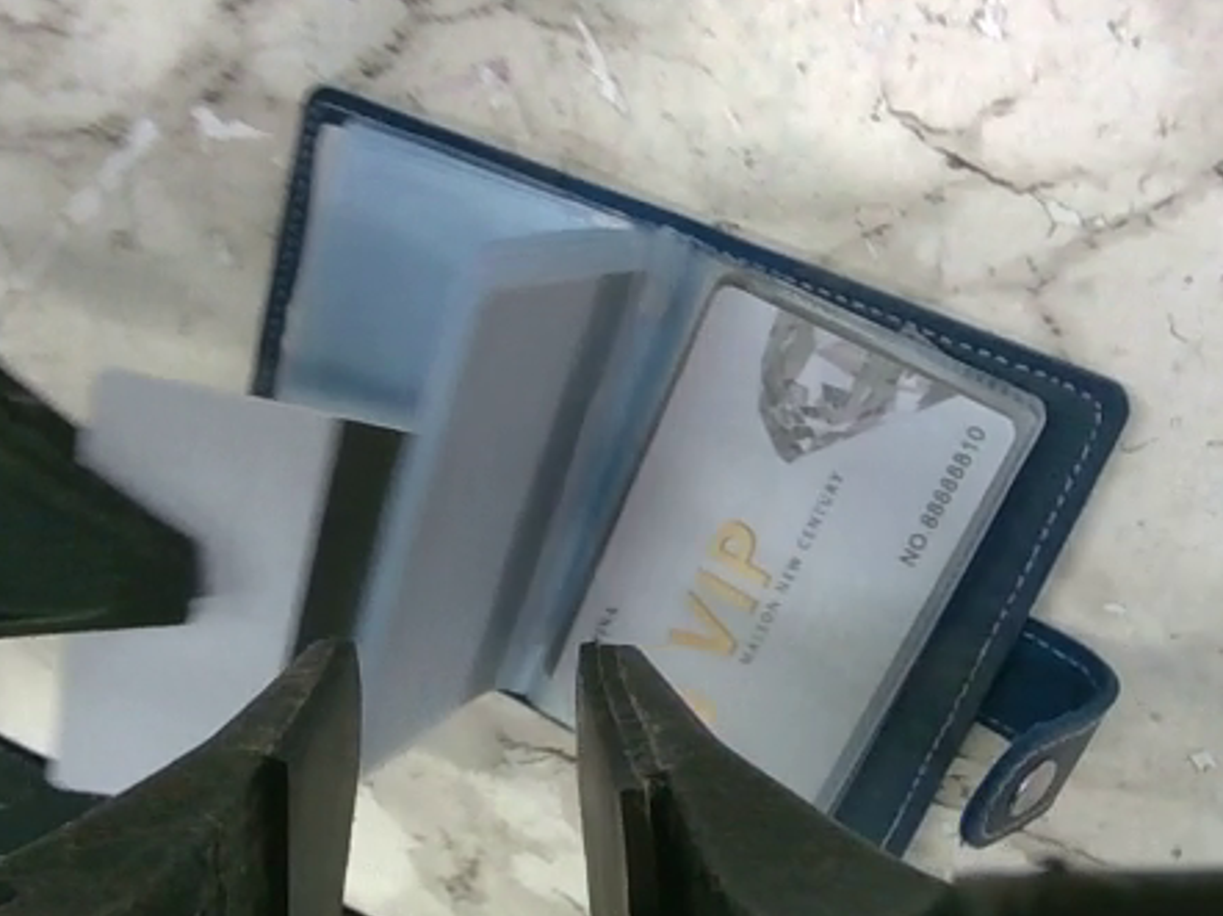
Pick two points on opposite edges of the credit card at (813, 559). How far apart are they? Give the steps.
Real size: about 5.6 cm
Edges: (633, 483), (938, 613)
Apparent size = sqrt((938 - 633)^2 + (613 - 483)^2) = 332 px
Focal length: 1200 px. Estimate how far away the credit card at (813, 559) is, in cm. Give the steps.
Depth = focal length * real size / apparent size = 1200 * 5.6 / 332 = 20.2 cm
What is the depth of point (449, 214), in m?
0.221
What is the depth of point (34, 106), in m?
0.276
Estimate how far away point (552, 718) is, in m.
0.249
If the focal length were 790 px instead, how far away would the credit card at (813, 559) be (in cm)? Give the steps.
Depth = focal length * real size / apparent size = 790 * 5.6 / 332 = 13.3 cm
